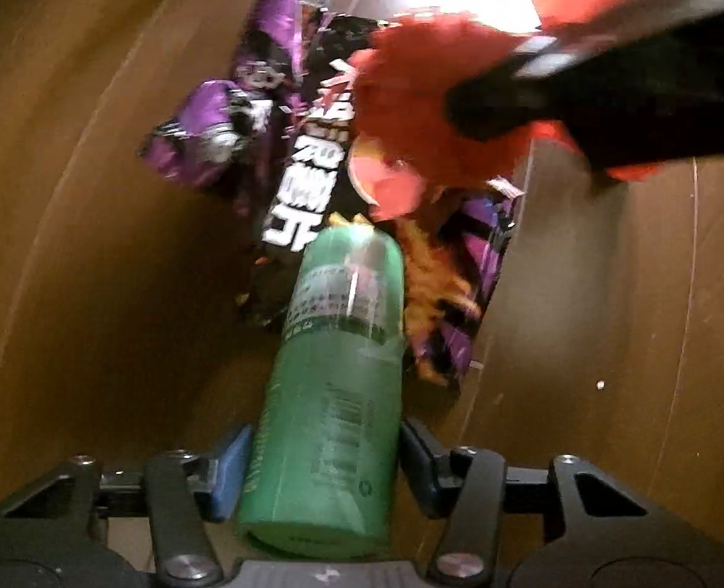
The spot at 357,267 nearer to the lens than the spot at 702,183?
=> Yes
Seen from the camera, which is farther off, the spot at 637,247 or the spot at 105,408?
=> The spot at 637,247
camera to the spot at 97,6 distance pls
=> Approx. 0.276 m
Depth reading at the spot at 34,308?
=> Approx. 0.236 m
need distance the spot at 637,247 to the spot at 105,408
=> Approx. 0.347 m
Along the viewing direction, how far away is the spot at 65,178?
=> Approx. 0.251 m
